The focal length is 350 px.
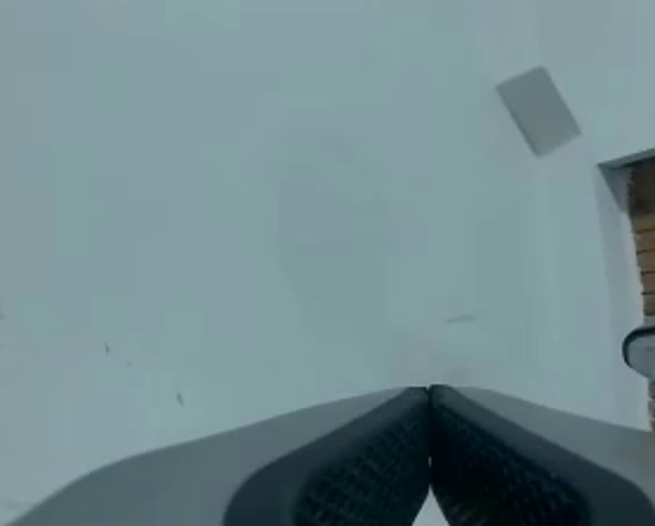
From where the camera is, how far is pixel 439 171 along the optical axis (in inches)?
26.94

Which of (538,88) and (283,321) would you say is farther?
(538,88)

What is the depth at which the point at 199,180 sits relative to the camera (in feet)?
1.56

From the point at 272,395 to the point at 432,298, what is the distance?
1.069ft

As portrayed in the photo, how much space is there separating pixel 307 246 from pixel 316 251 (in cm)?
1.6

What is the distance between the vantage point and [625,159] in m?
0.68

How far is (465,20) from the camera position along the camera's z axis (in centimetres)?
79.9

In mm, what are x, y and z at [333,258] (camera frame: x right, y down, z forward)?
(8, -7, 557)

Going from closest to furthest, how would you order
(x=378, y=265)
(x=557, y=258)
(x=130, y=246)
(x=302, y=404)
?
(x=130, y=246)
(x=302, y=404)
(x=378, y=265)
(x=557, y=258)

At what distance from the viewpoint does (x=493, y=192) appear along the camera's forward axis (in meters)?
0.76

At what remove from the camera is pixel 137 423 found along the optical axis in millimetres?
416

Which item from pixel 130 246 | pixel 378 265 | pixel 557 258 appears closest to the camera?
pixel 130 246

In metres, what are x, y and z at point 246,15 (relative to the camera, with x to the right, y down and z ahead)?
(-0.154, -0.395, 0.517)

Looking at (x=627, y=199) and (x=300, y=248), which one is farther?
(x=627, y=199)

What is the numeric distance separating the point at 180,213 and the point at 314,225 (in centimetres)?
19.0

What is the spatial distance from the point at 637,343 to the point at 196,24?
64.8 cm

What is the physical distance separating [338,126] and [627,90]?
780mm

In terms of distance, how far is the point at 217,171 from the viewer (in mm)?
488

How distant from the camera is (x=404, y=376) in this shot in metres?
0.59

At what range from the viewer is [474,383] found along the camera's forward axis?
0.67 meters

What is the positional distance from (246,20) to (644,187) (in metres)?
1.10

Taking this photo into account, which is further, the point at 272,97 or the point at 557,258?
the point at 557,258

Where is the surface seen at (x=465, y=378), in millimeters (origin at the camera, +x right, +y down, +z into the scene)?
(261, 236, 658)
